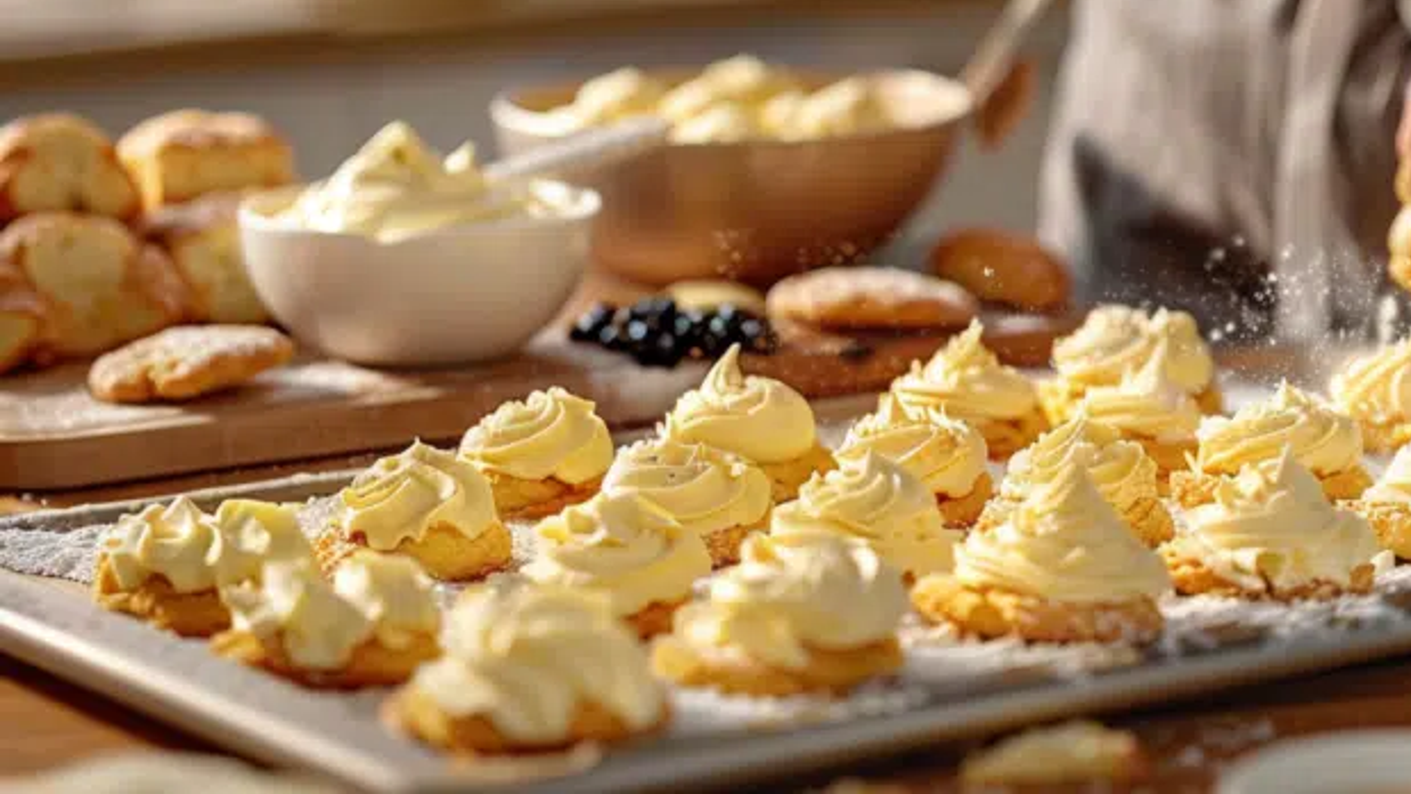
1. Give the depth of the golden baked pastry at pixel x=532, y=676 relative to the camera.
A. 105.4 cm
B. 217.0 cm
A
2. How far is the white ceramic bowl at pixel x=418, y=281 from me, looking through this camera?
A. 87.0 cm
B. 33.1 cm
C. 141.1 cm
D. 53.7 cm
C
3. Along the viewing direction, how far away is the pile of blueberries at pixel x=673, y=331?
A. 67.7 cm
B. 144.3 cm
B
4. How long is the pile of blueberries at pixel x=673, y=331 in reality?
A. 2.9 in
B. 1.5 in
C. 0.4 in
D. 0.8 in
A
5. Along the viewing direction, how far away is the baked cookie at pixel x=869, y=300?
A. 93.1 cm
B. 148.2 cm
B
